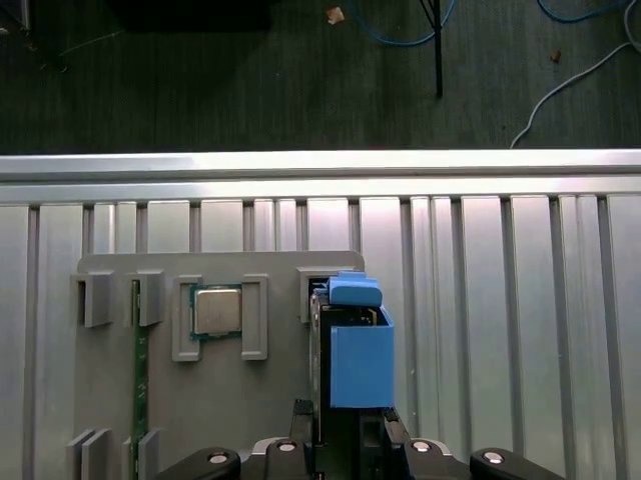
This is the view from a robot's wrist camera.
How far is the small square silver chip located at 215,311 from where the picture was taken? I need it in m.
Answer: approximately 0.272 m
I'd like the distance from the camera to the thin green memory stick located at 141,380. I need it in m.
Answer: approximately 0.264 m
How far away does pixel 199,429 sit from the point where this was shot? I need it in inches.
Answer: approximately 10.8 in
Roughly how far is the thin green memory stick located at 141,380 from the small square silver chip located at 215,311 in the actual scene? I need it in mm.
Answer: approximately 66 mm
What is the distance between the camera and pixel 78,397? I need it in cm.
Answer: approximately 27.4 cm
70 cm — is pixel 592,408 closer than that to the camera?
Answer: yes
